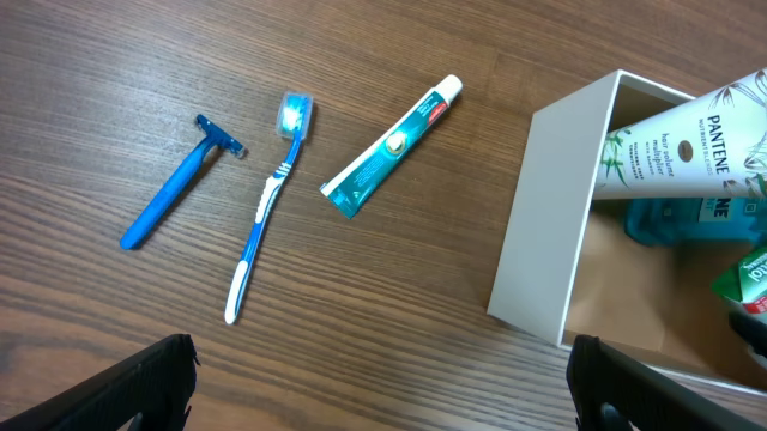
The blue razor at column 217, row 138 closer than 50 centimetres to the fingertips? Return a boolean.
True
